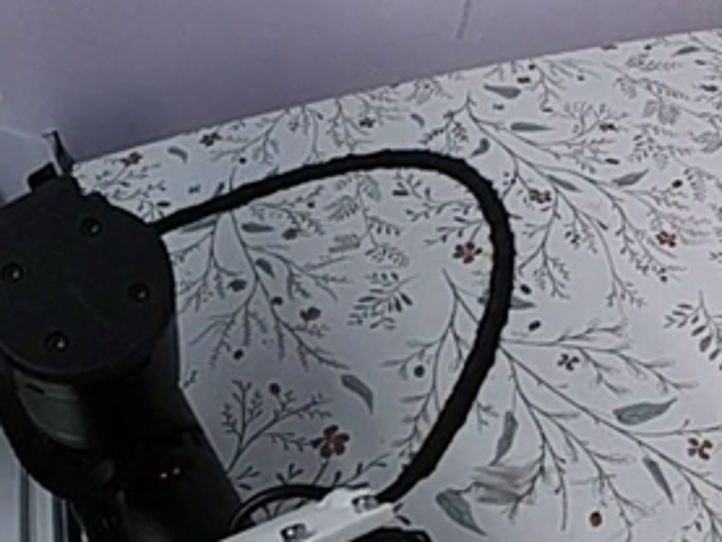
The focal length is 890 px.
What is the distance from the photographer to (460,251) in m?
0.55

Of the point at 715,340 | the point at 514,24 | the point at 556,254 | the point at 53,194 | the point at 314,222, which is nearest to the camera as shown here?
the point at 53,194

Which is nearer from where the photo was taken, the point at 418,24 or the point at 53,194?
the point at 53,194

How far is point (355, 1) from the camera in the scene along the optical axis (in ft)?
2.44

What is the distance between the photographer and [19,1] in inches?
26.04

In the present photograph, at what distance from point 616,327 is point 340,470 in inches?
6.92

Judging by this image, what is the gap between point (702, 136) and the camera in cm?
62.3

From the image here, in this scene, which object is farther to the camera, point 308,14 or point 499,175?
point 308,14

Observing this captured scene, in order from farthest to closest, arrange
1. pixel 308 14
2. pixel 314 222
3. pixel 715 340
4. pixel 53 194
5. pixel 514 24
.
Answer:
pixel 514 24
pixel 308 14
pixel 314 222
pixel 715 340
pixel 53 194

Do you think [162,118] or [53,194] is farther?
[162,118]

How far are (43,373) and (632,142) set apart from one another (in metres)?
0.50

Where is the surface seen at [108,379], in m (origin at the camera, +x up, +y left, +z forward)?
(-0.029, 0.068, 0.233)

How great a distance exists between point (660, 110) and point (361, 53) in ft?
0.88

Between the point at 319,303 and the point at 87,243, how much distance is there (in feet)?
0.92

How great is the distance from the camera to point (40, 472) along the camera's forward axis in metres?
0.30

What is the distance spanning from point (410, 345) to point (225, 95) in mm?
368

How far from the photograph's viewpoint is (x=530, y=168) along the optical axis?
611 mm

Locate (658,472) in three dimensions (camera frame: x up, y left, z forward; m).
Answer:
(-0.095, -0.143, 0.401)

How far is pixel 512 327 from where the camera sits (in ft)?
1.60

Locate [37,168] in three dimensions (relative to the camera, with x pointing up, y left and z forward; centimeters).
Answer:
(3.9, 11.7, 30.8)

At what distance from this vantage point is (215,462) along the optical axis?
0.997ft

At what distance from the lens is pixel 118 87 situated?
0.73m

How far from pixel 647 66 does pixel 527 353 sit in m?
0.36
